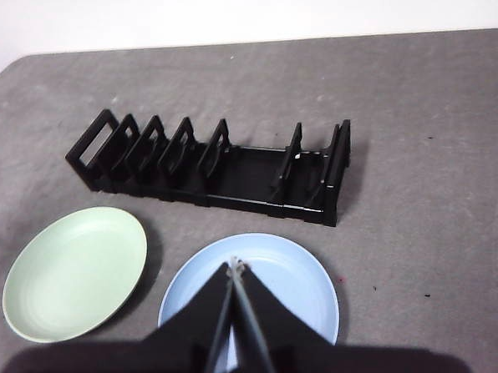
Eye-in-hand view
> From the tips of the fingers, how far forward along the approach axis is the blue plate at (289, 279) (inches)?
10.6 in or so.
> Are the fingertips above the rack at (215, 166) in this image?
Nope.
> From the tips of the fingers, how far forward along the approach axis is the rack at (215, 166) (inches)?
16.8 in or so.
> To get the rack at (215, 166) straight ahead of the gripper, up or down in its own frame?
For pointing at the rack at (215, 166), the required vertical shift in the gripper's frame is down.
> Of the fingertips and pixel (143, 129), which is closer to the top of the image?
Pixel (143, 129) is closer to the top edge than the fingertips.
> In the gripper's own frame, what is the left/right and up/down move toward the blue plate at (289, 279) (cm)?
Move 6.3 cm to the right and 18.1 cm down.
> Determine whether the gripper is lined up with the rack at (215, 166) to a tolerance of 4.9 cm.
Nope
